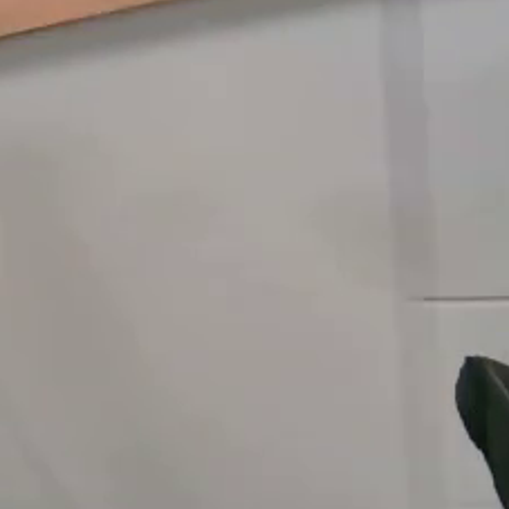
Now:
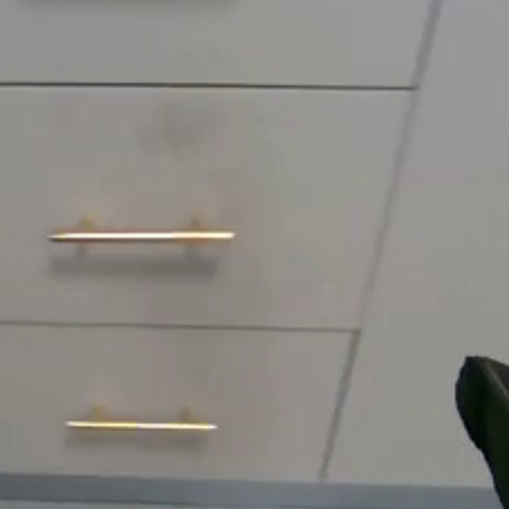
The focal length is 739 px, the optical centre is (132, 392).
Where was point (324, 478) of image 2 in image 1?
out of view
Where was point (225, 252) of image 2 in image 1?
out of view
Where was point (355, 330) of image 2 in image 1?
out of view
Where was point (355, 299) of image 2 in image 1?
out of view
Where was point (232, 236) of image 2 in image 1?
out of view
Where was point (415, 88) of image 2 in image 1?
out of view
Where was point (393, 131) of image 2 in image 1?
out of view
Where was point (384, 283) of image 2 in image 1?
out of view
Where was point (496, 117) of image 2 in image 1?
out of view
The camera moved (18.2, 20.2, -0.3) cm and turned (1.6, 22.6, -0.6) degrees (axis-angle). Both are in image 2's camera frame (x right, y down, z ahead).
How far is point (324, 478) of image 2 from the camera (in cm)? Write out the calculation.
Same point in image 1: out of view, so can't triangulate
Depth ≈ 87.0 cm
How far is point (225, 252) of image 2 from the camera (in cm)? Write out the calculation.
Same point in image 1: out of view, so can't triangulate
Depth ≈ 65.0 cm
